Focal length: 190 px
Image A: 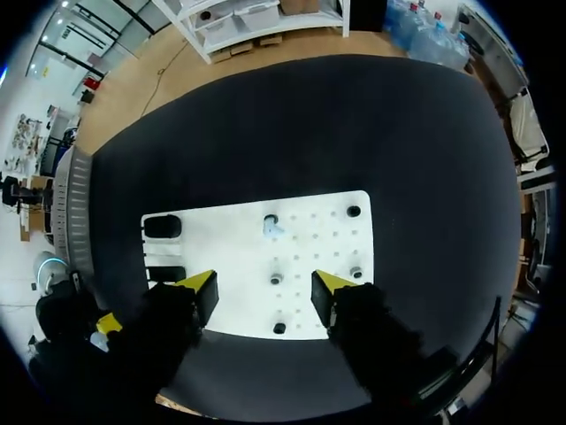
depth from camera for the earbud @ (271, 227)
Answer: 178 millimetres
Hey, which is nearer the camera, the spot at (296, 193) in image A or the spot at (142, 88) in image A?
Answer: the spot at (296, 193) in image A
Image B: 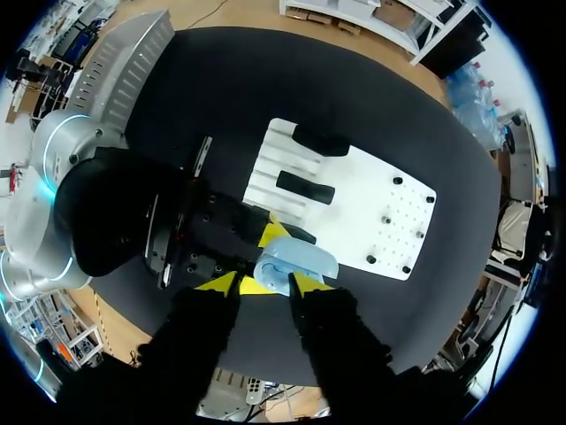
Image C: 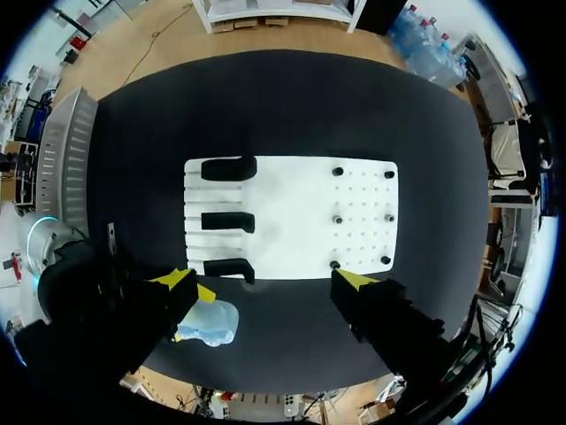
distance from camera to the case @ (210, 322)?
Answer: 92 millimetres
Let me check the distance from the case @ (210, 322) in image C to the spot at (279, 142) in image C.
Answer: 210 millimetres
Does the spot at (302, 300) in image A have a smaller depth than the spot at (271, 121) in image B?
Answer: yep
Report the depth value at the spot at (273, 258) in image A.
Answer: 182 millimetres
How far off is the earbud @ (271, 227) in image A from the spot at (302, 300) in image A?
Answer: 82 millimetres
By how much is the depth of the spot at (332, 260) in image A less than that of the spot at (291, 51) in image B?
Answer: 58 millimetres
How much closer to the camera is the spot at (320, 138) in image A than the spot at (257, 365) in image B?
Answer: 85 millimetres
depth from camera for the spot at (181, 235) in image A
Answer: 209 millimetres
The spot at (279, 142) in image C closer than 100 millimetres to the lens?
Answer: nope
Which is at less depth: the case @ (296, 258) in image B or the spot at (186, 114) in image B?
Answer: the case @ (296, 258) in image B
